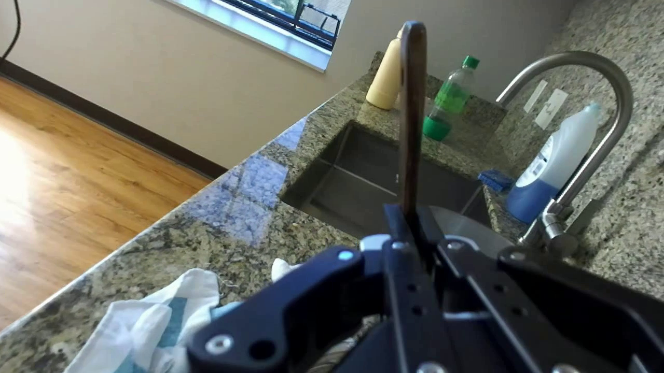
### Tell me the distance from the camera to the spot at (541, 134).
Options: 75.4 centimeters | 117.6 centimeters
117.6 centimeters

### How far off is the spot at (112, 126) from whoever took this picture?
Options: 160.1 centimeters | 227.8 centimeters
227.8 centimeters

### How far apart are the spot at (112, 126) and the spot at (129, 153) in real space, point to point?
Options: 41.1 centimeters | 27.0 centimeters | 17.7 centimeters | 62.8 centimeters
27.0 centimeters

### From this vantage point, how far off is the spot at (643, 232)?
Options: 58.5 centimeters | 90.0 centimeters
58.5 centimeters

### What's the distance from my viewpoint to the spot at (174, 298)?
Options: 326.8 centimeters | 67.8 centimeters | 148.9 centimeters | 30.9 centimeters
30.9 centimeters

### Would the spot at (335, 165) be farther from the viewpoint than the spot at (129, 153)?
Options: No | Yes
No

### What's the camera's distance to the spot at (48, 225)?
Options: 153.6 centimeters | 861.0 centimeters | 272.9 centimeters | 484.7 centimeters
153.6 centimeters

